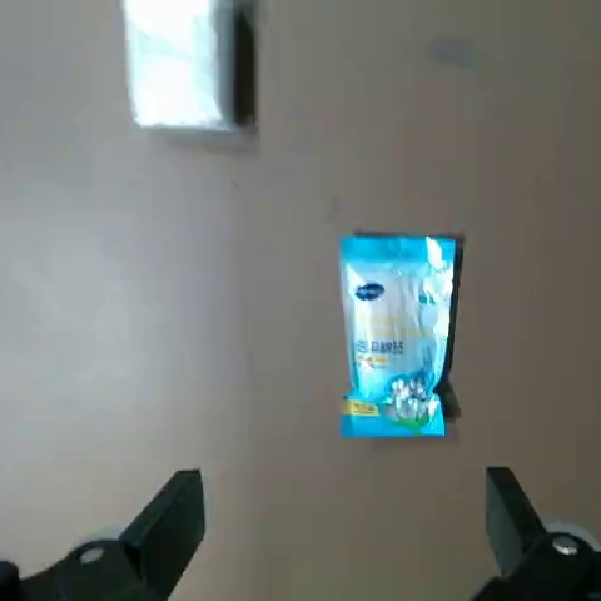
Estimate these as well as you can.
> Distance the end effector must still advance to draw even with the long teal-blue swab packet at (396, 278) in inches? No need to be exact. Reply in plain English.
Looking down the gripper's axis, the fingertips are behind the long teal-blue swab packet by 10in.
> Which direction and how far sideways to align the fingertips with the long teal-blue swab packet in inches? No need to be exact. Reply in plain English.
The TCP must translate sideways to align with the long teal-blue swab packet, by 1in right.
> gripper cam: up or down to line up with the long teal-blue swab packet? Reply in plain English.
Aiming the end effector at the long teal-blue swab packet requires, in the camera image, a move up.
